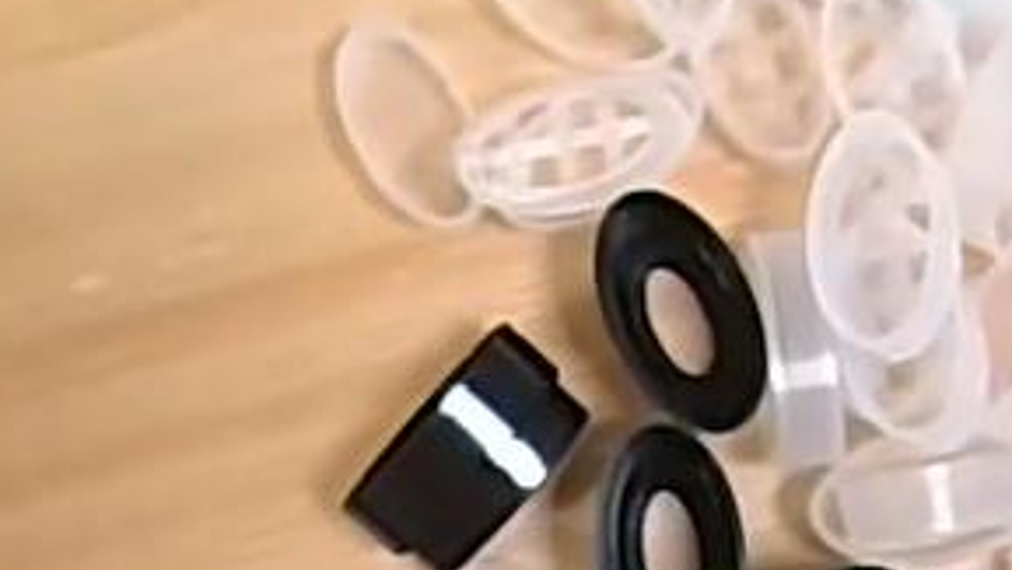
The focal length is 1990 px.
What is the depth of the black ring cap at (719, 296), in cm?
27.9
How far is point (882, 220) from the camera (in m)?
0.264
